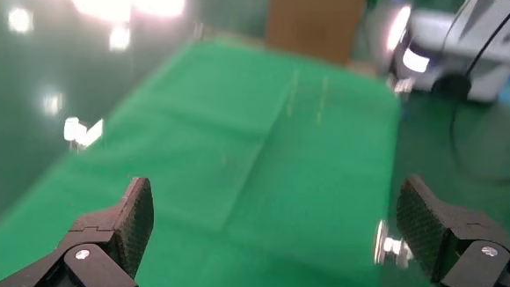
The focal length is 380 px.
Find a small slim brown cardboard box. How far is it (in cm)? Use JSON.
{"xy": [317, 0], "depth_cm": 170.6}
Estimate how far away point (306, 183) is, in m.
0.740
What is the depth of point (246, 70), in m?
1.014
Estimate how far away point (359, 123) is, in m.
0.903
